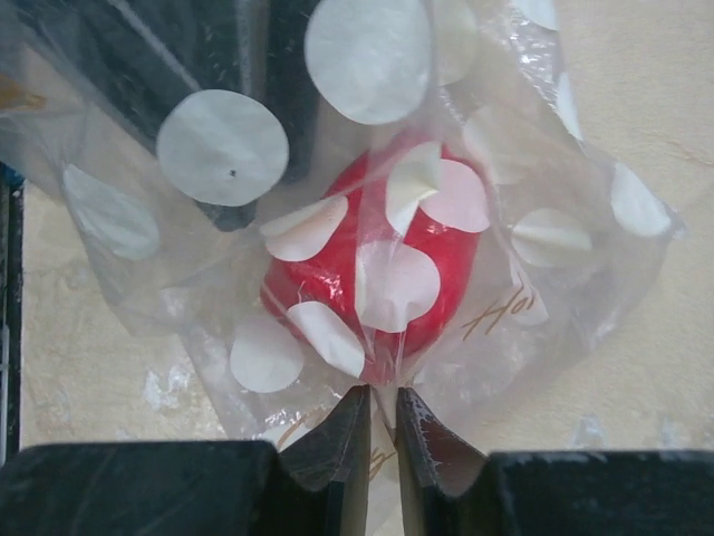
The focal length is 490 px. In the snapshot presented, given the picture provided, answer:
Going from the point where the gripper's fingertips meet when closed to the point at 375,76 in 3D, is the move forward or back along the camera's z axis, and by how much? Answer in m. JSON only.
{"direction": "back", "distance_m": 0.020}

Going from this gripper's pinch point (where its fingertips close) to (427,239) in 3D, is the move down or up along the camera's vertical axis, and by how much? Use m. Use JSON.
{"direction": "up", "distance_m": 0.046}

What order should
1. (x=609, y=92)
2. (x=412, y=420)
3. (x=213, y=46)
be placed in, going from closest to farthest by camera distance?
(x=412, y=420), (x=213, y=46), (x=609, y=92)

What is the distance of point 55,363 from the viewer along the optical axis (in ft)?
0.713

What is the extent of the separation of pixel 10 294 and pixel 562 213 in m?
0.246

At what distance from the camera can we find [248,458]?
3.7 centimetres

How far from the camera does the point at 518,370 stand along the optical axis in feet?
0.709

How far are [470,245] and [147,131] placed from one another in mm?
96

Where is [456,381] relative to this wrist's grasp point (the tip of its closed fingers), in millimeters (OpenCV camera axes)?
(37, 13, 68)

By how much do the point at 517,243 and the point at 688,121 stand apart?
0.118 m

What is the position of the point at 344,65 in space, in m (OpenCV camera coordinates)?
(-0.003, -0.051, 0.123)

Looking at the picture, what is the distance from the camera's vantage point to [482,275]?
210 millimetres

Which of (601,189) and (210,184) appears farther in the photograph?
(601,189)

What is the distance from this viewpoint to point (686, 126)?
0.229 metres

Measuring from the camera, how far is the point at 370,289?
134 mm

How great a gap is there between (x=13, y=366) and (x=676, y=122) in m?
0.327

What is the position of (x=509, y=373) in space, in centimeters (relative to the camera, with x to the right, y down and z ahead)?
(7.0, 4.8, 21.6)

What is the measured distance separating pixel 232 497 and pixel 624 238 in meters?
0.228

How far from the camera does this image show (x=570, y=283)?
21.5cm

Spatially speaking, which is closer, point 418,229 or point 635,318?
point 418,229

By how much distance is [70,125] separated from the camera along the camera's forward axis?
224 mm

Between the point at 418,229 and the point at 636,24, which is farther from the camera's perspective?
the point at 636,24

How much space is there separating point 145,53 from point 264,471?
12.3 centimetres

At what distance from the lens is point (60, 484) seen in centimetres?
3.3

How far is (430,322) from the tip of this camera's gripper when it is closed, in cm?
2.7

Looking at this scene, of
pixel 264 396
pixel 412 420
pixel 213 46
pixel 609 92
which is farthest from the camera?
pixel 609 92

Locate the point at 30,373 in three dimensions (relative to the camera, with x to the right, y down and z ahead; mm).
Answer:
(-140, 46, 217)
